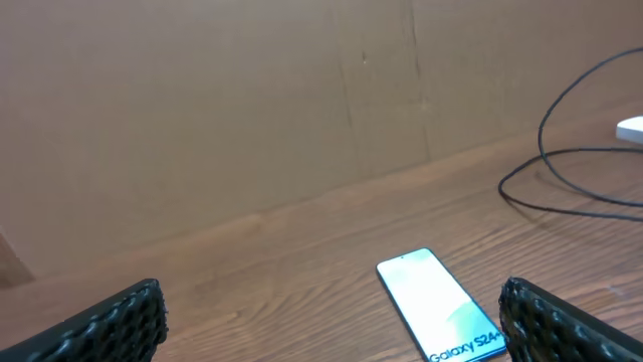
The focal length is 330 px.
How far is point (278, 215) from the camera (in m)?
0.61
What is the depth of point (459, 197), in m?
0.53
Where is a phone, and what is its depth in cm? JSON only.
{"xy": [456, 333], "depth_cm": 31.0}
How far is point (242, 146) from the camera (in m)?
0.60
